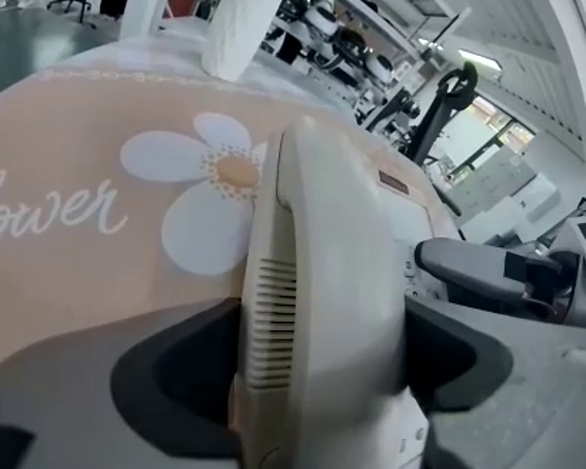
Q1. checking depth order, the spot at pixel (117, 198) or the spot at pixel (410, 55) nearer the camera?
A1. spot at pixel (117, 198)

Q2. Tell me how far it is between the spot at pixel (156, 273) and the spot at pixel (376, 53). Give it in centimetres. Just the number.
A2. 193.2

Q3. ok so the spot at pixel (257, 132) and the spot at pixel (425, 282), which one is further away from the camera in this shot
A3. spot at pixel (257, 132)

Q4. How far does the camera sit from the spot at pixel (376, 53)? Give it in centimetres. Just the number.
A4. 121.9

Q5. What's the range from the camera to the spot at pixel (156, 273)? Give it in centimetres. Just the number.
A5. 11.5

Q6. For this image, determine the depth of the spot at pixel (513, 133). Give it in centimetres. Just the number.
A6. 246.0

